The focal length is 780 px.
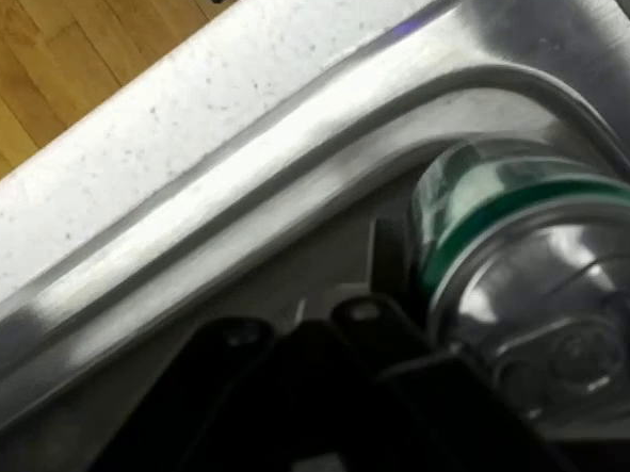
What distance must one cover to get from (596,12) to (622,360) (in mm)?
143

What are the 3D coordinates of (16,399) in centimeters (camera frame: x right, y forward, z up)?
(-10.3, 29.0, -5.6)

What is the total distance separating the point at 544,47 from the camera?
246 mm

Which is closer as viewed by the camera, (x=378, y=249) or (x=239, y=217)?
(x=378, y=249)

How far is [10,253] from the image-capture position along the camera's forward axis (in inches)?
11.36

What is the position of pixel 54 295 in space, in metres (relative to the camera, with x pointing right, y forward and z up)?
(-0.088, 0.281, -0.020)

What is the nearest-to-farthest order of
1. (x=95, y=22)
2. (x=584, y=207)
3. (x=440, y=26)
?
(x=584, y=207)
(x=440, y=26)
(x=95, y=22)

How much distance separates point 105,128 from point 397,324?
18.9 centimetres

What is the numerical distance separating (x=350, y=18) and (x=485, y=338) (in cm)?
15.3

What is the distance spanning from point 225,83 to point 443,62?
7.7cm

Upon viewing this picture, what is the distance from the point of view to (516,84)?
25.1cm

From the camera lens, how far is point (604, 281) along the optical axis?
0.446ft

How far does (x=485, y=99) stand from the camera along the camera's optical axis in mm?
254

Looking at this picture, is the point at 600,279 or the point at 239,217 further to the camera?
the point at 239,217

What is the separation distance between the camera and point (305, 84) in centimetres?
27.0

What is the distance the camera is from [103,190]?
286 mm

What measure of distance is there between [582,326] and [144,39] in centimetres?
109.9

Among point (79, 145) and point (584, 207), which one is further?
point (79, 145)

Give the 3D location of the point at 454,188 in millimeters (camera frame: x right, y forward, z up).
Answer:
(30, 166, 10)

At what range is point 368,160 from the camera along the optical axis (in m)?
0.267

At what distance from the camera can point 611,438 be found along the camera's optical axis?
0.097m

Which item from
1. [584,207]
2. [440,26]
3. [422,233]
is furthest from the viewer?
[440,26]

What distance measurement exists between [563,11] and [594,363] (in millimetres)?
144
